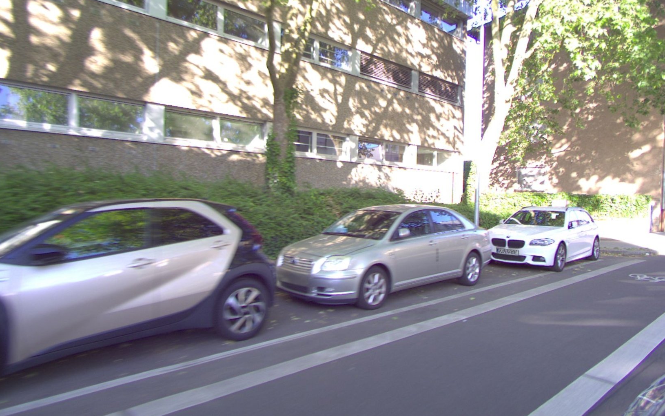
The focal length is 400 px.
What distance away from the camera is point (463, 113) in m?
23.8

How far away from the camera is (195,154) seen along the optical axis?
1340 centimetres

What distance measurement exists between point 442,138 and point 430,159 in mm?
3008

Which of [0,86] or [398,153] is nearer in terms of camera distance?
[0,86]

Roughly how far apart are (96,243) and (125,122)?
11.1 meters

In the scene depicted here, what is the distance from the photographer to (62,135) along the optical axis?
35.8 ft

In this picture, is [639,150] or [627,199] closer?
[627,199]

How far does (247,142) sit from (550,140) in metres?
18.9

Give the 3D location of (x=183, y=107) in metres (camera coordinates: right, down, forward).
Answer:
(-4.87, -3.14, 13.05)

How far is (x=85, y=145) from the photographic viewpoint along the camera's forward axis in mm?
11309

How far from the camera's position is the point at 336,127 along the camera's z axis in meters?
17.4

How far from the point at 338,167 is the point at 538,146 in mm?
15032

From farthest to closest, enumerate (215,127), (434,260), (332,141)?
(332,141), (215,127), (434,260)

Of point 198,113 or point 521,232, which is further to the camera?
point 198,113

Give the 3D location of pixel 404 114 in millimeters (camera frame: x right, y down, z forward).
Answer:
(3586, -4509, 20283)

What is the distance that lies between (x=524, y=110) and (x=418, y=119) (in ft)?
21.3

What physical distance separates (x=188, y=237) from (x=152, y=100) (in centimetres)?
981

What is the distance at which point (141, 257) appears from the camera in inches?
147

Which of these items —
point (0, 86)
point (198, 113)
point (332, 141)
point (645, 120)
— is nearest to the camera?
point (0, 86)

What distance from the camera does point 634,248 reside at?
538 inches

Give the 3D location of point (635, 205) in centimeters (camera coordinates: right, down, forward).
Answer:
(1300, -9, 1762)

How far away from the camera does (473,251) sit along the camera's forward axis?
26.0 feet

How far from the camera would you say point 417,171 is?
21.2 meters
